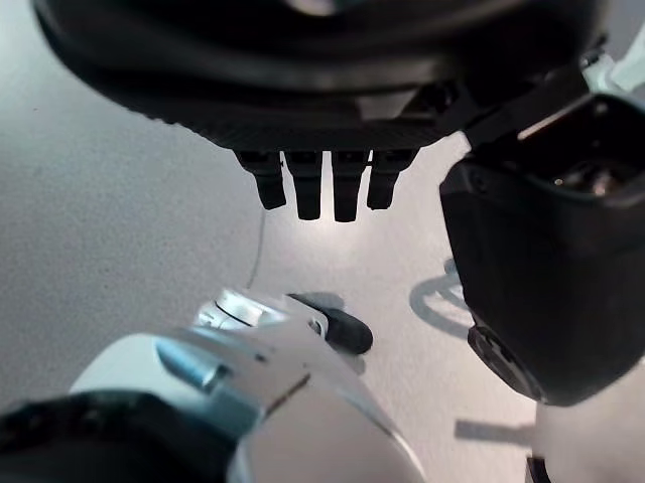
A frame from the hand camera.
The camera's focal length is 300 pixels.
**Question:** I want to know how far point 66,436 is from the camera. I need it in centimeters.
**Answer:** 9.6 centimeters

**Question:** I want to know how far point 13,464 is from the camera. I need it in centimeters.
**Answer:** 8.2 centimeters

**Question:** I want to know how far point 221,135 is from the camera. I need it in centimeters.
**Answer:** 6.3 centimeters

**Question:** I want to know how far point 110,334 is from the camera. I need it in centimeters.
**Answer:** 54.7 centimeters

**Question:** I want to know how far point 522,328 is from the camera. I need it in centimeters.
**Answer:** 7.3 centimeters

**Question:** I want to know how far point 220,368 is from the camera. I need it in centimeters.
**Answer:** 19.2 centimeters

